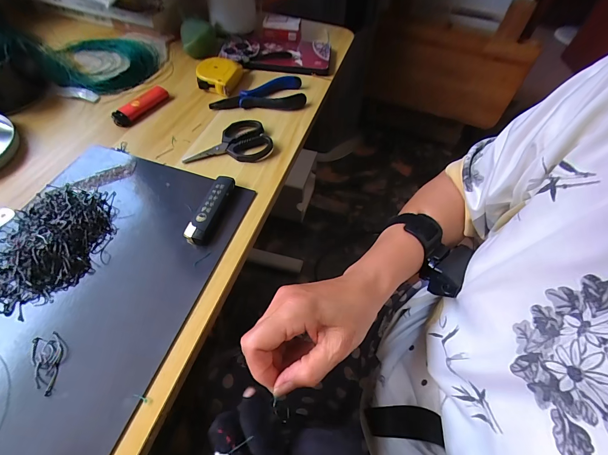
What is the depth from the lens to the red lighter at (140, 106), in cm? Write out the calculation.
Edge pixels: (115, 123), (167, 91)
Real span across the line of sight ≈ 7.7 cm
Apparent span = √((167 − 115)² + (123 − 91)²) = 61 px
Focal length ≈ 300 px
Depth = focal length × real span ÷ apparent span = 300 × 7.7 ÷ 61 = 37.9 cm
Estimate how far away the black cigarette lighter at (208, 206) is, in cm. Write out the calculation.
Edge pixels: (232, 178), (192, 243)
Real span across the line of sight ≈ 7.4 cm
Apparent span = √((232 − 192)² + (243 − 178)²) = 76 px
Depth = focal length × real span ÷ apparent span = 300 × 7.4 ÷ 76 = 29.2 cm
